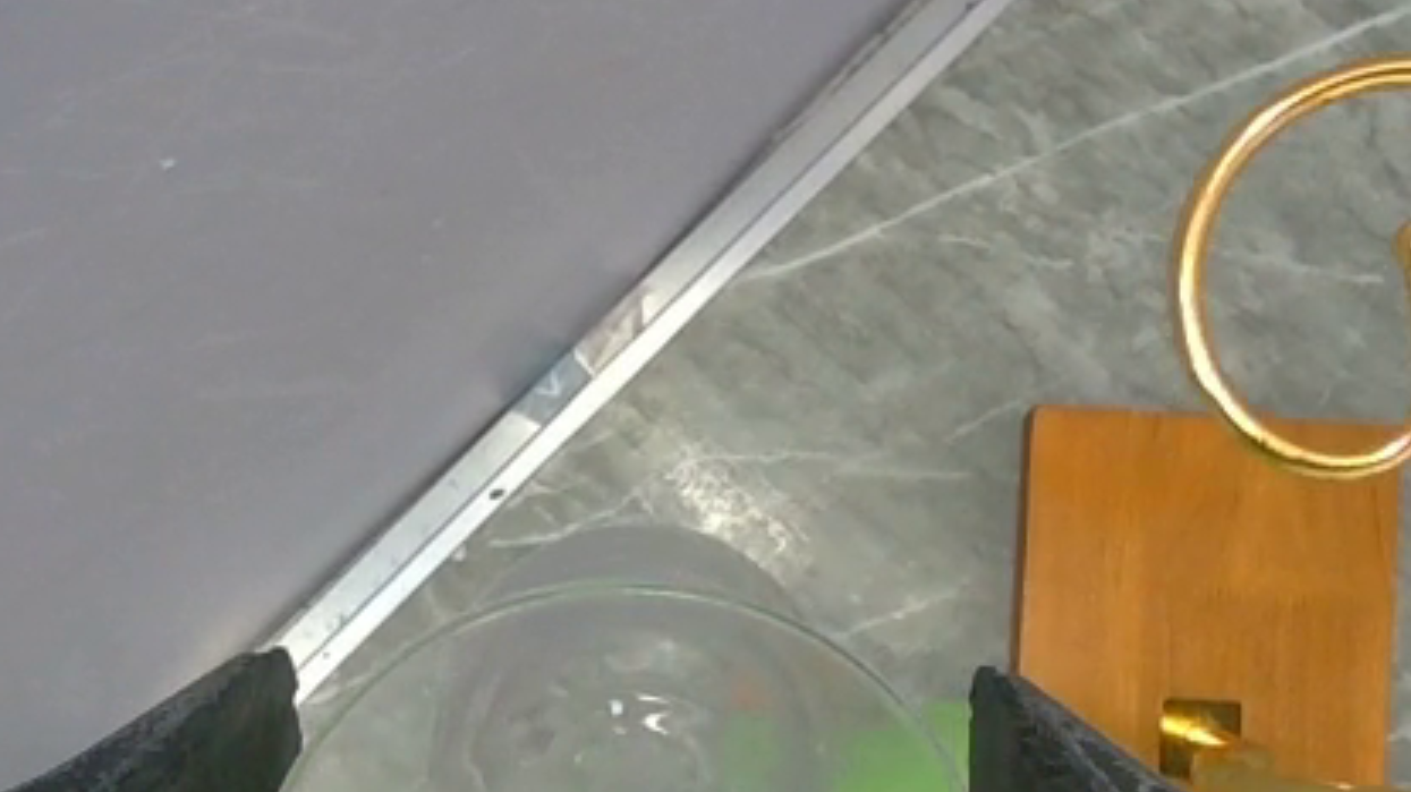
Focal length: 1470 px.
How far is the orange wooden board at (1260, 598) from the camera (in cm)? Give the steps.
Real size ≈ 12.2 cm
Edges: (1016, 582), (1393, 607)
Size in the image = √((1393 − 1016)² + (607 − 582)²) = 378 px
Depth = focal length × real size ÷ size in the image = 1470 × 12.2 ÷ 378 = 47.4 cm
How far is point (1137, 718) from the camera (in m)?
0.477
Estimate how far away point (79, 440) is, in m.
0.307
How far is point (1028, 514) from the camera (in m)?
0.489
